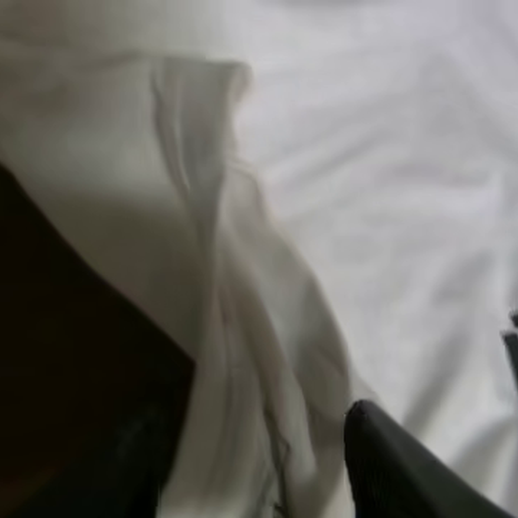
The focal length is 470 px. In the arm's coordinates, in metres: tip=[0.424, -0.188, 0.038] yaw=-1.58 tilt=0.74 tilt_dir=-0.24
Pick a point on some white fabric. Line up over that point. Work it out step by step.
White fabric: pixel (474, 134)
Going straight down, the gripper lands at: (221, 413)
Offset right in the picture ≈ 0.095 m
Offset up in the picture ≈ 0.101 m
Picture right, in the arm's axes = (cos(yaw), sin(yaw)) = (cos(-1.58), sin(-1.58)) = (-0.009, -1.000)
Picture up, in the arm's axes = (-sin(yaw), cos(yaw)) = (1.000, -0.009)
Move = offset right × picture right + offset up × picture up = 0.095 × (-0.009, -1.000) + 0.101 × (1.000, -0.009) = (0.100, -0.096) m
Target = tip + move = (0.424, -0.188) + (0.100, -0.096) = (0.524, -0.284) m
Distance to move = √(0.100² + (-0.096)²) = 0.139 m
Lined up before the move (within 0.02 m)? 0.139 ≥ 0.02, so no
